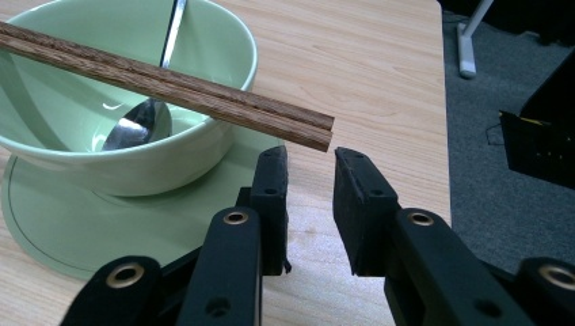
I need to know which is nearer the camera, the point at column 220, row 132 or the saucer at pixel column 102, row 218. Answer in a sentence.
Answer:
Of the point at column 220, row 132 and the saucer at pixel column 102, row 218, nearest the camera position is the point at column 220, row 132.
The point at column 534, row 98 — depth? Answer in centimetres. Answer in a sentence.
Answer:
The range from the camera to the point at column 534, row 98 is 116.9 centimetres.
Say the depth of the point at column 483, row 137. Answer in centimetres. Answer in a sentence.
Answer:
The point at column 483, row 137 sits 114.7 centimetres from the camera.
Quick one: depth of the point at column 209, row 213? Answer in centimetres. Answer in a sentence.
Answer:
The range from the camera to the point at column 209, row 213 is 15.9 centimetres.
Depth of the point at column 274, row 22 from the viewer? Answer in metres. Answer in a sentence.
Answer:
Relative to the camera, the point at column 274, row 22 sits at a depth of 0.292 metres.
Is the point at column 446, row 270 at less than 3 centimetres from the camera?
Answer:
No
